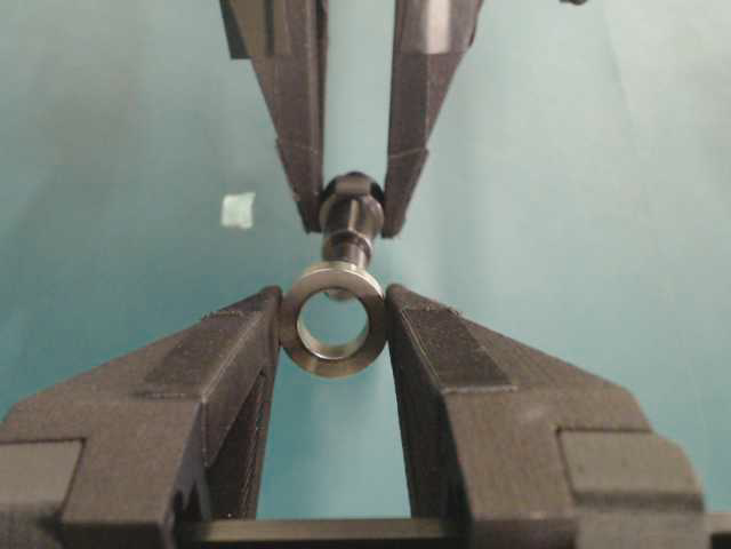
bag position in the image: no bag in this image
washer position in the image: (x=335, y=318)
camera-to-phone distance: not in this picture
